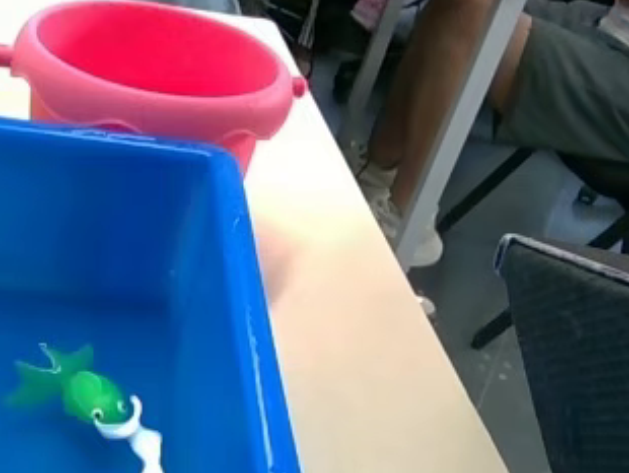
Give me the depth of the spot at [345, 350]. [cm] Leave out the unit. 34.7
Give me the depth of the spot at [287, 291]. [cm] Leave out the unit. 37.3
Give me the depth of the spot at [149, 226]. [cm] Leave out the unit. 28.3
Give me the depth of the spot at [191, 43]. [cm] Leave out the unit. 38.5
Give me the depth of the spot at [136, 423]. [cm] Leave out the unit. 24.0
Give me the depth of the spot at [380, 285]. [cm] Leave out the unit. 39.8
